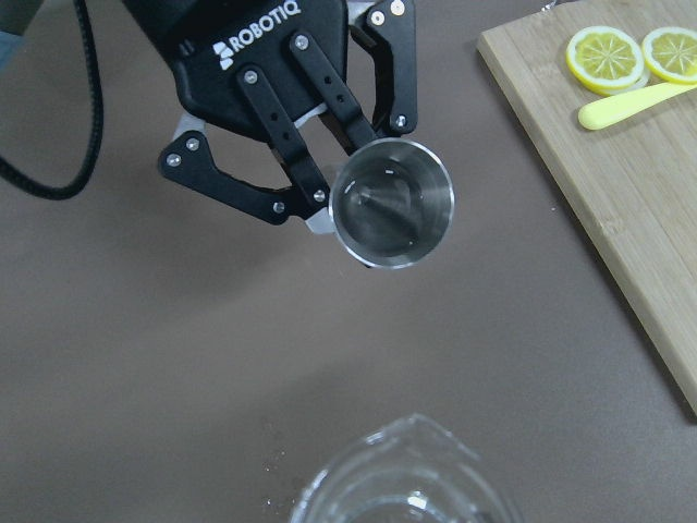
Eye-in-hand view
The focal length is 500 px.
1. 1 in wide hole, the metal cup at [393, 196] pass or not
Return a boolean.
false
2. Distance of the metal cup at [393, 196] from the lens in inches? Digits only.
8.1
